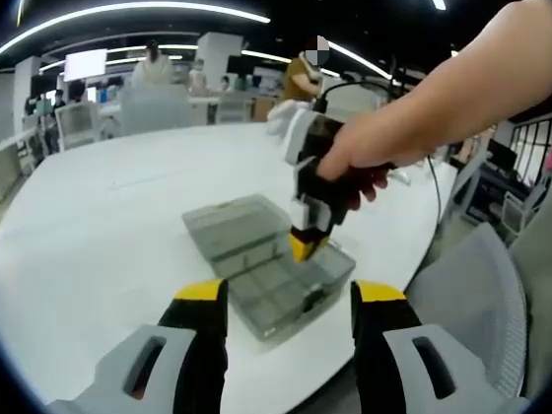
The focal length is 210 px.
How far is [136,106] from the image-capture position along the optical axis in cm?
89.7

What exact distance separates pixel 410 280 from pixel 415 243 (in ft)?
0.392

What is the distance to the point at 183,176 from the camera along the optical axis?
0.530 m

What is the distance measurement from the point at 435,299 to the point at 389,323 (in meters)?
0.248

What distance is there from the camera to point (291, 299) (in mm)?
264

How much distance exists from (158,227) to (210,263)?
0.570 ft

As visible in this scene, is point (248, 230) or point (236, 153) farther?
point (236, 153)

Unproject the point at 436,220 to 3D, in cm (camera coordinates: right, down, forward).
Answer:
(46.5, 4.8, 48.2)

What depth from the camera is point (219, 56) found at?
3749 mm

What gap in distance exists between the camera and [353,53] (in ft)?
12.322

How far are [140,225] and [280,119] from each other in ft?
1.055

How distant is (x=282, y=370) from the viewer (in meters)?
0.177

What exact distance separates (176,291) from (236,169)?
42.9 cm

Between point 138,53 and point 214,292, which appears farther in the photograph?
point 138,53

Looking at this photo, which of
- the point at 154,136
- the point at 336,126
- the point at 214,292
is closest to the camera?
the point at 214,292

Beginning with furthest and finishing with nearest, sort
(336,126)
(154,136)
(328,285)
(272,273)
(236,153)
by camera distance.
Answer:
(154,136), (236,153), (272,273), (328,285), (336,126)

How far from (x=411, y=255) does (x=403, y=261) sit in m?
0.034

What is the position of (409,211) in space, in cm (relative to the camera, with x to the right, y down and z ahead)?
(37.7, 1.8, 50.8)

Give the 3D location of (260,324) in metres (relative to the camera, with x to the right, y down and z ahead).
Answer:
(-0.016, 0.118, 0.186)

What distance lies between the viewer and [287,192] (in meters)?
0.520

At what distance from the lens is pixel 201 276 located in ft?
0.912

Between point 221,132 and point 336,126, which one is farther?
point 221,132

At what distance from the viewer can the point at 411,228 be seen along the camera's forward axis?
437 mm
